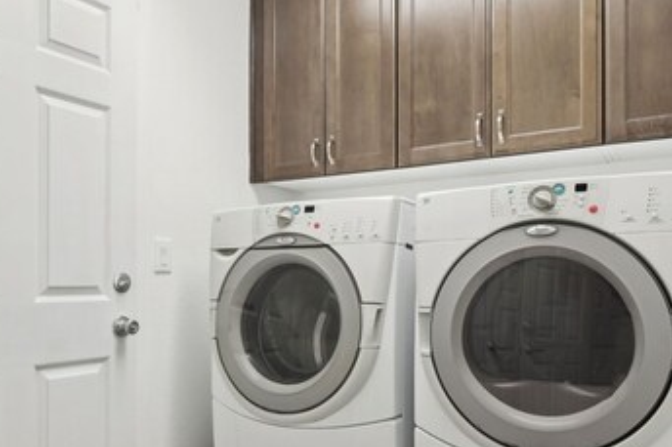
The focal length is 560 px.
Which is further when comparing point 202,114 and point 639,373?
point 202,114

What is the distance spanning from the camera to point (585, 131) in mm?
1770

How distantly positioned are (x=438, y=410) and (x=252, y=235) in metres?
0.80

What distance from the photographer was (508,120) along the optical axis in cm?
190

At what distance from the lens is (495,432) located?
1.33 m

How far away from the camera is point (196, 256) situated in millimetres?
2151

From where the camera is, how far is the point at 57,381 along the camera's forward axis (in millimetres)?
1605

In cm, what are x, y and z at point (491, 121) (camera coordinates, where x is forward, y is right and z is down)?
(193, 52, -33)

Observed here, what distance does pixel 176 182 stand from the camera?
82.5 inches

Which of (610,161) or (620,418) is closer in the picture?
(620,418)

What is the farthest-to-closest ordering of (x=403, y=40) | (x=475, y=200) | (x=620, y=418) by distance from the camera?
1. (x=403, y=40)
2. (x=475, y=200)
3. (x=620, y=418)

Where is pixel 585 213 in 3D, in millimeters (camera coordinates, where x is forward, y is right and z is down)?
(1316, 581, -17)

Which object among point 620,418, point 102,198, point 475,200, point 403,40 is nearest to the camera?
point 620,418

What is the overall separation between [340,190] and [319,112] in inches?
16.7

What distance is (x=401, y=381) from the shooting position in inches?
61.9

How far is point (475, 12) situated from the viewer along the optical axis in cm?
199

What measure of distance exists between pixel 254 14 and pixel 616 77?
1.50m

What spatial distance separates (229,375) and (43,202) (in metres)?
0.77

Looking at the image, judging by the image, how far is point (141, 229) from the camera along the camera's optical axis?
6.31 feet

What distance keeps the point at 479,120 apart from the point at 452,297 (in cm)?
76

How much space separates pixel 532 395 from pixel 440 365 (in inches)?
9.3

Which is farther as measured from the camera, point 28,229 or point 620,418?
point 28,229

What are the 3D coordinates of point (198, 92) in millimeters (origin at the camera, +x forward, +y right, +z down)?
(2232, -537, -497)
